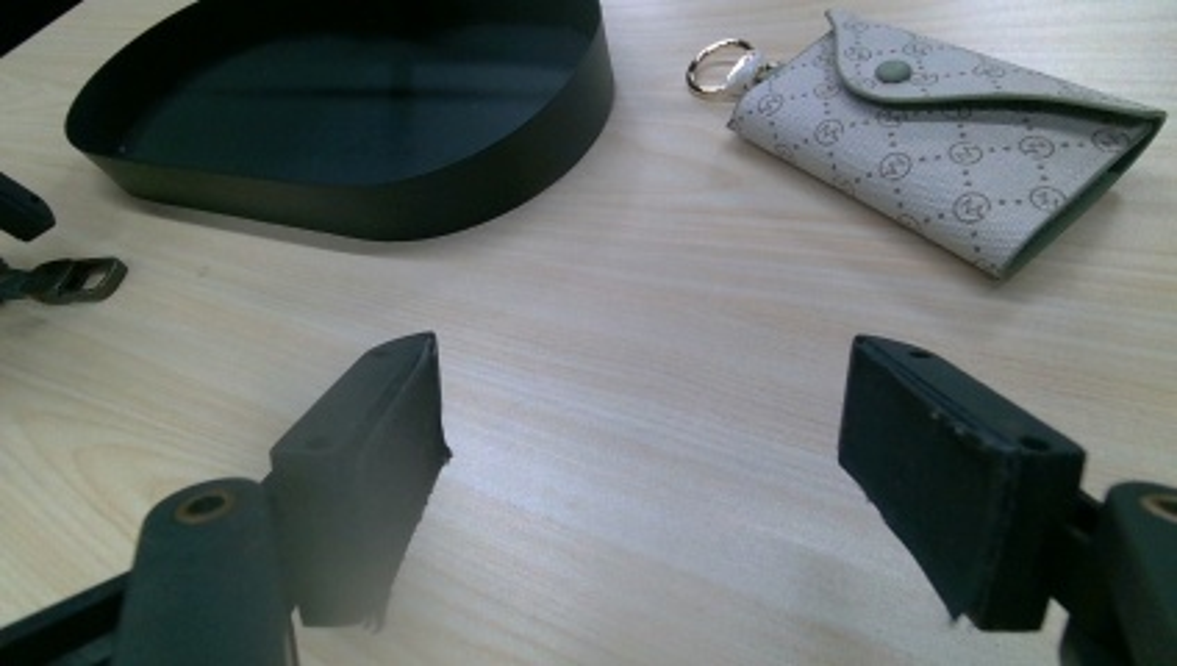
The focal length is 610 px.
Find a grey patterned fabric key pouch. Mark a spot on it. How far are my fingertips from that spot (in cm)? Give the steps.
Where the fingertips would meet: at (635, 367), depth ~ 11.2 cm
Grey patterned fabric key pouch: at (970, 145), depth ~ 17.0 cm
Ahead = object depth - fingertip depth = 17.0 - 11.2 = 5.8 cm
Right of the fingertips ~ 10.0 cm
Down from the fingertips ~ -6.0 cm
Straight-line distance = sqrt(ahead**2 + right**2 + down**2) = sqrt(5.8**2 + 10.0**2 + (-6.0)**2) = 13.0 cm
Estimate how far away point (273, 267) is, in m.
0.245
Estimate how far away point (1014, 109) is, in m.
0.172
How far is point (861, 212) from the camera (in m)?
0.193
